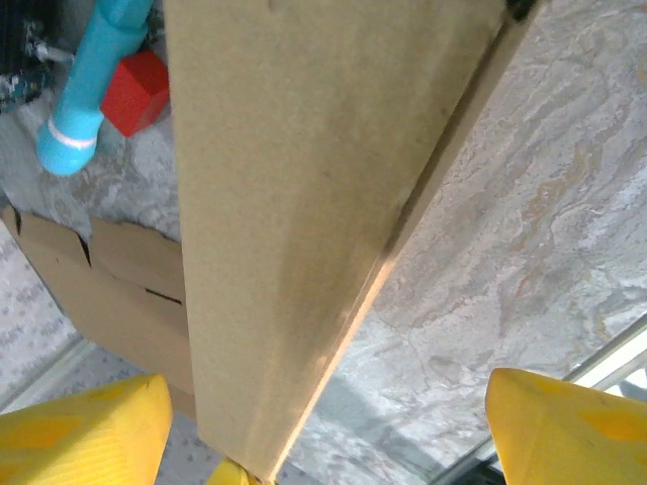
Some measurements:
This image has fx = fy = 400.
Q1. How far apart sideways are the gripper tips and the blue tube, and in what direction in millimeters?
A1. left: 133 millimetres

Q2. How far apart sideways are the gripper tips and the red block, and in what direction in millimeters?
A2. left: 133 millimetres

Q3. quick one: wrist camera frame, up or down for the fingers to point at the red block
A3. up

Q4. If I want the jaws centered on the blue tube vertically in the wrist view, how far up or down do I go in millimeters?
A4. up: 87 millimetres

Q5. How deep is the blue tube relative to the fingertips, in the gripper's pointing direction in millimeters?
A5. around 213 millimetres

